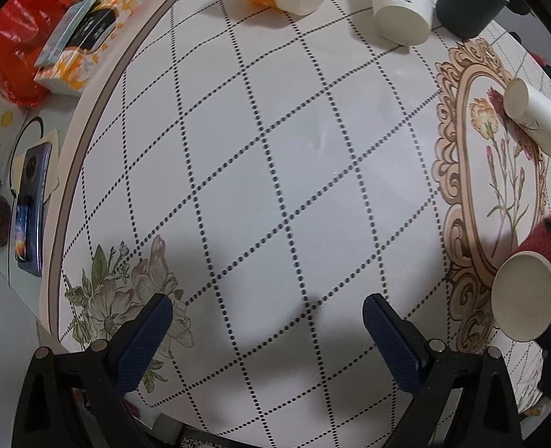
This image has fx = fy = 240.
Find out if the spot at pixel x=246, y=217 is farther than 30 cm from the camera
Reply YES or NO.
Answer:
NO.
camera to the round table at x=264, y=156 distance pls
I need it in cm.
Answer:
19.2 cm.
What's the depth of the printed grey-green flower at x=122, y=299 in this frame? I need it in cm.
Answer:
19.5 cm.
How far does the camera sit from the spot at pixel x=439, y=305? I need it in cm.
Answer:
18.0 cm.
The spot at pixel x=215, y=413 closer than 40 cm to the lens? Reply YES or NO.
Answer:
YES.
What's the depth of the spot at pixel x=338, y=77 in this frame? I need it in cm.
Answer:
19.1 cm.
